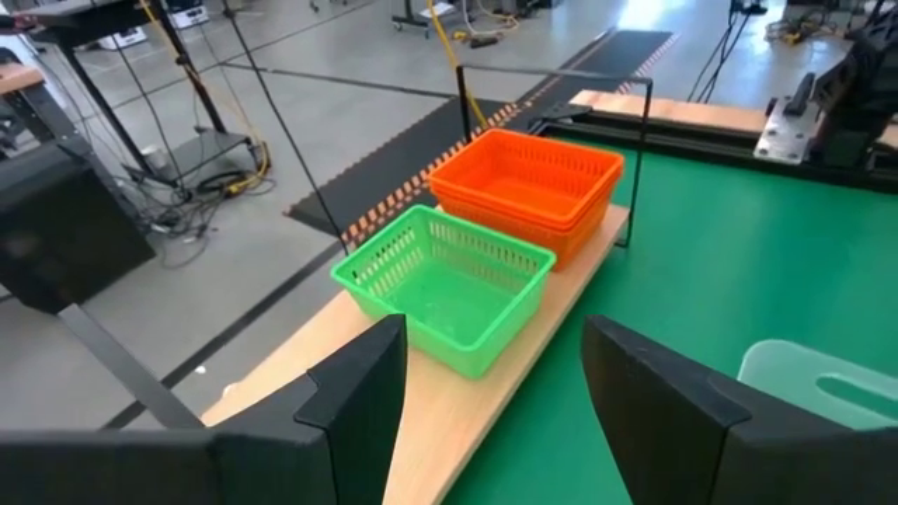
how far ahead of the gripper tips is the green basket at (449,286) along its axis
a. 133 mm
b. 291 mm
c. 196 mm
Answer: b. 291 mm
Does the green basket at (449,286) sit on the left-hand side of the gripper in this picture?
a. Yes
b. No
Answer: a. Yes
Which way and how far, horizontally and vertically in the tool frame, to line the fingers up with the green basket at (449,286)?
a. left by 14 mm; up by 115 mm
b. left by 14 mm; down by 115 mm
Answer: b. left by 14 mm; down by 115 mm
